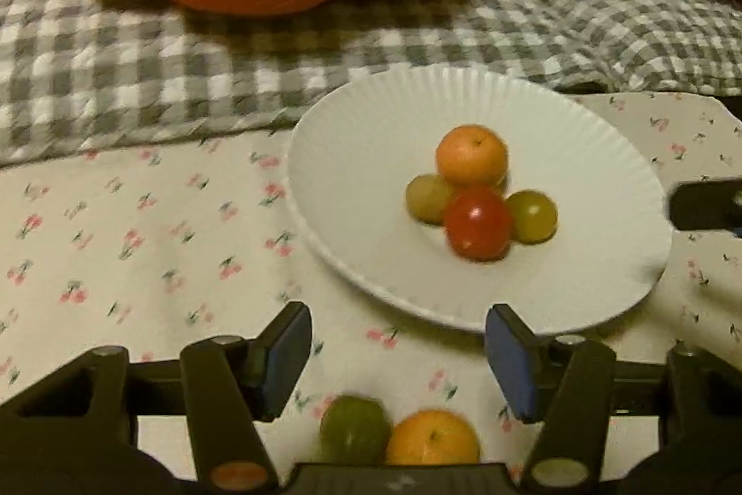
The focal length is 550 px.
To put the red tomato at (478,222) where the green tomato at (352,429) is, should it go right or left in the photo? left
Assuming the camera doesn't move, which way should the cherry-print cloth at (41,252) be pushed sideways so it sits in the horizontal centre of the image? right
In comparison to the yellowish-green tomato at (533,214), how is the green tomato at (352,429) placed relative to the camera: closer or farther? closer
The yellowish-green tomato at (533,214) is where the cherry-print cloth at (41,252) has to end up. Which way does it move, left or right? right
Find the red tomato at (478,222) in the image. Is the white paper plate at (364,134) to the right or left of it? left
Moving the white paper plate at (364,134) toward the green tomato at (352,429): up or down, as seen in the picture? down
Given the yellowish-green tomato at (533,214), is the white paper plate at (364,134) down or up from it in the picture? up
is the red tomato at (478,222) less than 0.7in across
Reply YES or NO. NO
